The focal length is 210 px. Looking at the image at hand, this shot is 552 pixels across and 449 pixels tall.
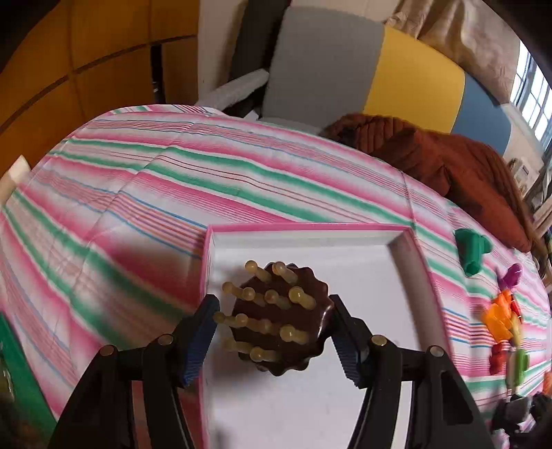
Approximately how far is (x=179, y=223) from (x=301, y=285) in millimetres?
137

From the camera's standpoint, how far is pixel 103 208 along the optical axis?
186 millimetres

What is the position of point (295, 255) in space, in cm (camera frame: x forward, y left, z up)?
(17.8, -2.1, -1.2)

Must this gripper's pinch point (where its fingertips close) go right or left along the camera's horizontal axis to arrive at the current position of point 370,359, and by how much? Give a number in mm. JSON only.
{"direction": "right", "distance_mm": 39}

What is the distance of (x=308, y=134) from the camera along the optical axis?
0.30 m

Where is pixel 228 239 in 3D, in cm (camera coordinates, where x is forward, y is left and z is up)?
(16.7, 3.4, 0.2)

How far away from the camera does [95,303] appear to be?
124 millimetres

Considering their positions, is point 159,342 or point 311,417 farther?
point 311,417

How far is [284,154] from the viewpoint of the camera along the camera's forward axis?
0.26 meters

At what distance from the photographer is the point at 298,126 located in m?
0.72

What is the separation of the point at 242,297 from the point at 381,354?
7.2 centimetres

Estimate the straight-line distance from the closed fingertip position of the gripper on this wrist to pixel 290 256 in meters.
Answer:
0.05

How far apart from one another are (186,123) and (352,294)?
35.0cm

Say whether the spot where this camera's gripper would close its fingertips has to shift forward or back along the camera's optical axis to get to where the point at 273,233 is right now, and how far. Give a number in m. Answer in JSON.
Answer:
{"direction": "forward", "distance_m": 0.038}

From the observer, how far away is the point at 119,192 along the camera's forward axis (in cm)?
19.7

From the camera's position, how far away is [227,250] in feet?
0.57

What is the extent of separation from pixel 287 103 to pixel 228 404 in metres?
0.87

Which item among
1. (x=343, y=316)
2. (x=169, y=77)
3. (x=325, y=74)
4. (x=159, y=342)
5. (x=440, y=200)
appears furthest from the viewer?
(x=169, y=77)

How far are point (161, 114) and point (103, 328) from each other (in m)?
0.39

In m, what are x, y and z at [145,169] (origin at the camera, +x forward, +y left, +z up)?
(0.225, 0.160, 0.092)

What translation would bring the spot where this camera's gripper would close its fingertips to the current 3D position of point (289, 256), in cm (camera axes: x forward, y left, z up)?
(4.7, -1.5, 2.2)

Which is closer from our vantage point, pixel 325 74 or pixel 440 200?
pixel 440 200

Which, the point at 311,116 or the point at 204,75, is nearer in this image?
the point at 311,116

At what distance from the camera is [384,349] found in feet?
0.22

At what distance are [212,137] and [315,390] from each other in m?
0.32

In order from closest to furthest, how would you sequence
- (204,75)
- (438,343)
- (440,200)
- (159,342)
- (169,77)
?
(159,342), (438,343), (440,200), (169,77), (204,75)

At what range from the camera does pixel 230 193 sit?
0.21 meters
